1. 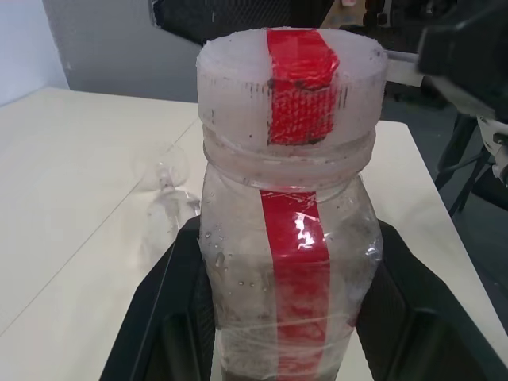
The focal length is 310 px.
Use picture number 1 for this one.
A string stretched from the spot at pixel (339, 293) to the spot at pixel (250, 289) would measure 2 centimeters.
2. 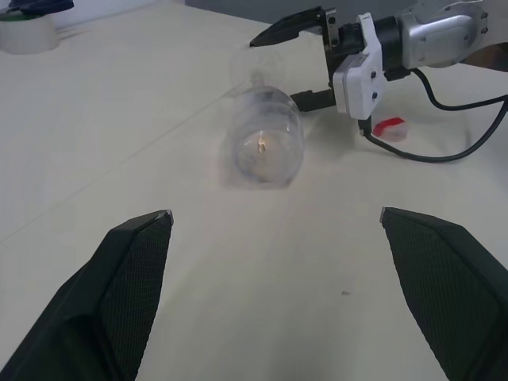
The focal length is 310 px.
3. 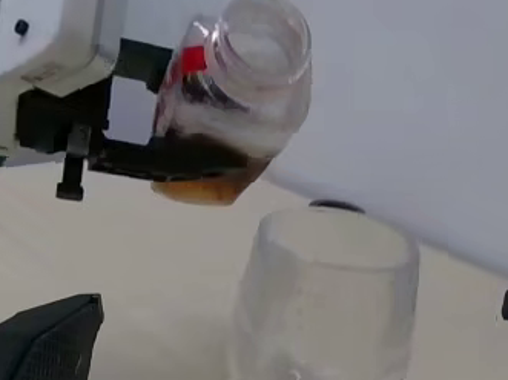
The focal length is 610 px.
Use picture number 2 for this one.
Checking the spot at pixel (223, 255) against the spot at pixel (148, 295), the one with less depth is the spot at pixel (148, 295).
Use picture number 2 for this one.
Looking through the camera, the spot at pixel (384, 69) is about 29 centimeters away.
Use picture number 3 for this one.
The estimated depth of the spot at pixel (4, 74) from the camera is 23 centimeters.
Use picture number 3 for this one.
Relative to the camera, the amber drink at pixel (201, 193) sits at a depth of 29 centimeters.
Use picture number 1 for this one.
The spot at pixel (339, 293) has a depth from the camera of 7 centimeters.
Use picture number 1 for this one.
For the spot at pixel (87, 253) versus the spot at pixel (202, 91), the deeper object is the spot at pixel (87, 253).
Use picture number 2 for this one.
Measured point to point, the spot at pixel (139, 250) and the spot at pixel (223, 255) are 16 centimeters apart.
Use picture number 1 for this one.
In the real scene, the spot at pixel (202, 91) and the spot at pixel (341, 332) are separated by 6 centimeters, point to point.
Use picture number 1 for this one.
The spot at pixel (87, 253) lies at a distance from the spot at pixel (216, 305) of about 30 centimeters.
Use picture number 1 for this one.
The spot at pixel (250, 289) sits 7 centimeters from the camera.
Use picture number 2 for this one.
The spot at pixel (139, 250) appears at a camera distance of 8 centimeters.
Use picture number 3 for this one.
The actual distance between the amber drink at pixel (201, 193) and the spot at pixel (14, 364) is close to 23 centimeters.
